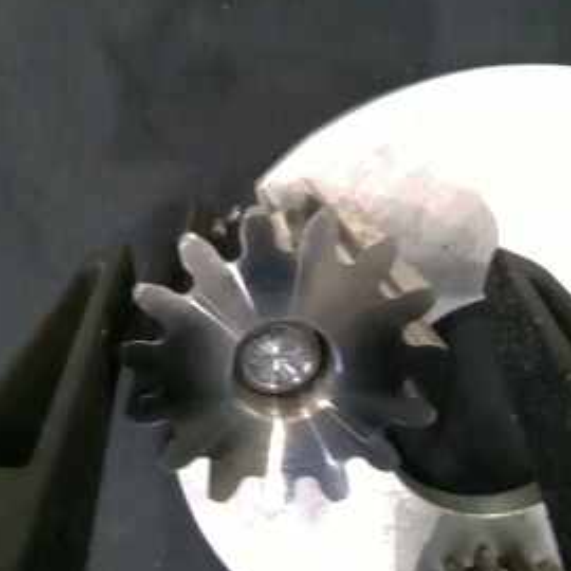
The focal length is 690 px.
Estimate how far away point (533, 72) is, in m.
0.125
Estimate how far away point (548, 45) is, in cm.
13.0
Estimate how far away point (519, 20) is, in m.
0.129
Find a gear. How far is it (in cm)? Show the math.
Position in the image: (280, 362)
Edges: (123, 356), (426, 356)
Size in the image = 426 - 123 = 303 px
Real size ≈ 4.5 cm
Depth = focal length * real size / size in the image = 690 * 4.5 / 303 = 10.2 cm
